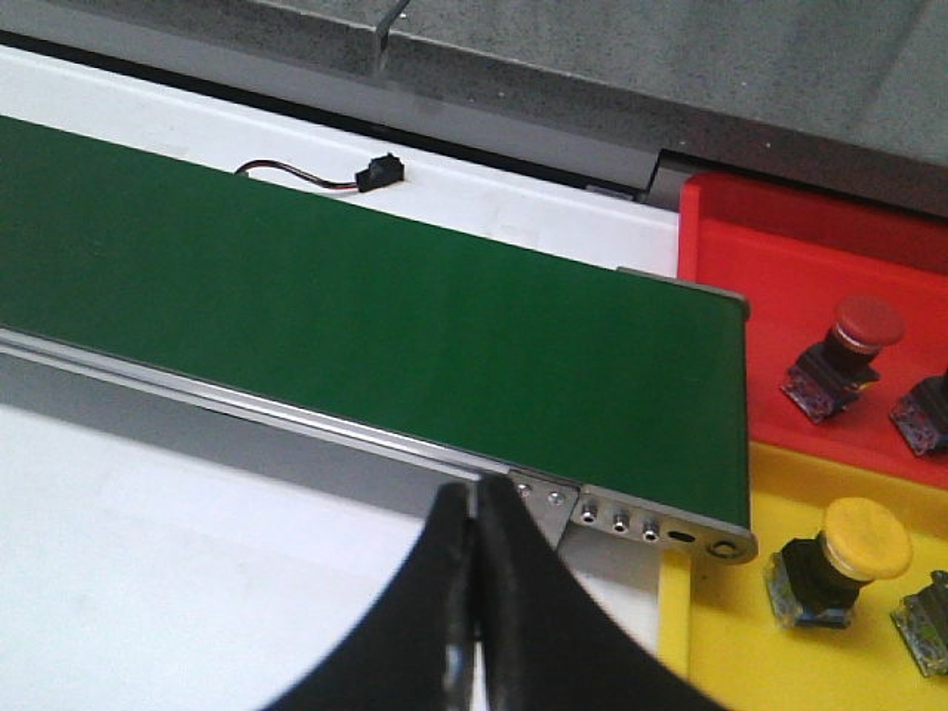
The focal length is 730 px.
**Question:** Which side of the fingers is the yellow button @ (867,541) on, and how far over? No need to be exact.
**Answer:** 17 cm right.

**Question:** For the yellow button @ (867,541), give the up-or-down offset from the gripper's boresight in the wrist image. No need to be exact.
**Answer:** 12 cm down.

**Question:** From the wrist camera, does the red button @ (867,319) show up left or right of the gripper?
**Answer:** Right.

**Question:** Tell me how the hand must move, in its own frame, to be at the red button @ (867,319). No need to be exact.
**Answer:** 22 cm right, 6 cm down, 29 cm forward.

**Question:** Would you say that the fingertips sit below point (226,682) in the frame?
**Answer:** No.

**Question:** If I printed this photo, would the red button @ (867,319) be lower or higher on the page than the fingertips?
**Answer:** Higher.

